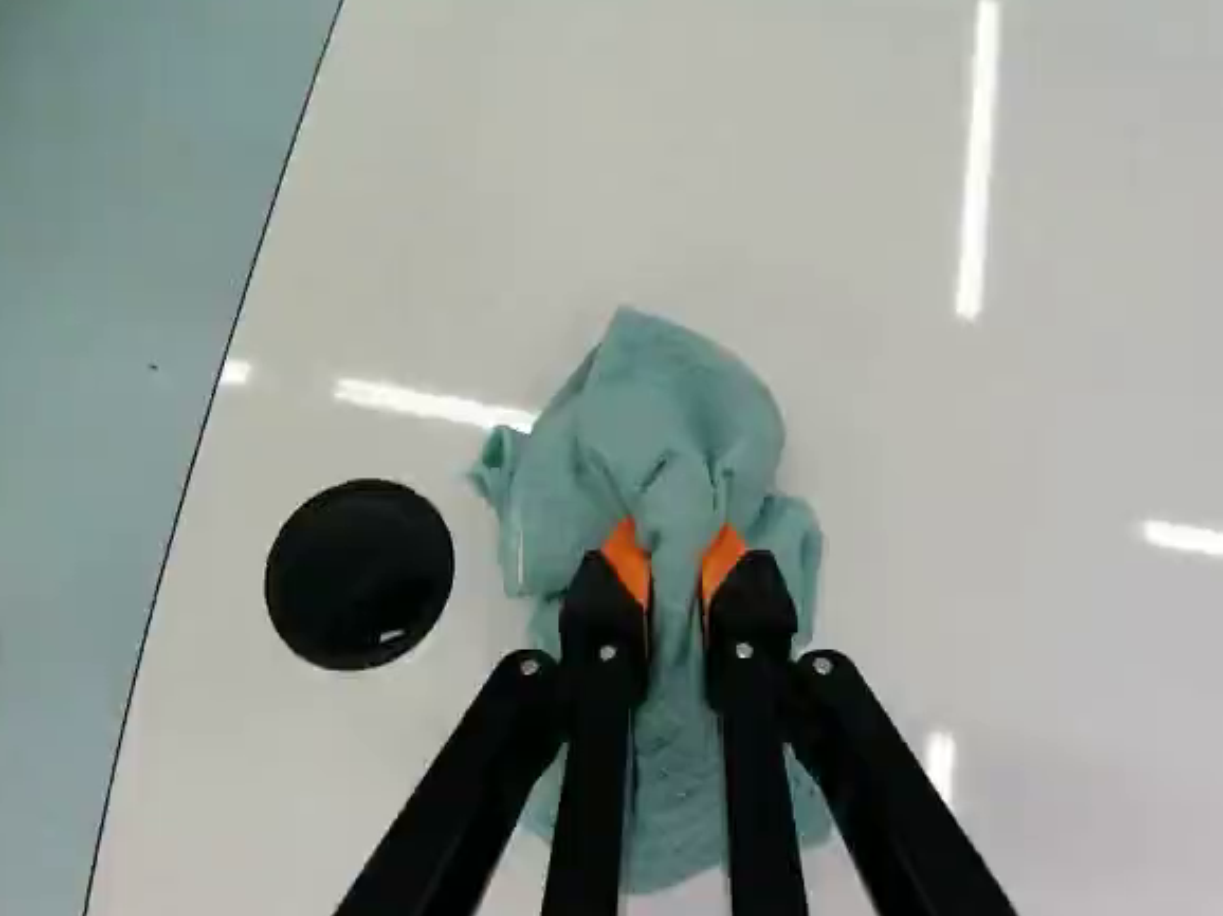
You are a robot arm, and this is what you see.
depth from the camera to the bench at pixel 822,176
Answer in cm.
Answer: ~28.8cm
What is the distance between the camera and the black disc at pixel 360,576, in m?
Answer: ~0.244m
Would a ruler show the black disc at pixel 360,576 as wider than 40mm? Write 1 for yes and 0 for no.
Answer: 1
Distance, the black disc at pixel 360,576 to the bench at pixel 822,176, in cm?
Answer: ~32.5cm
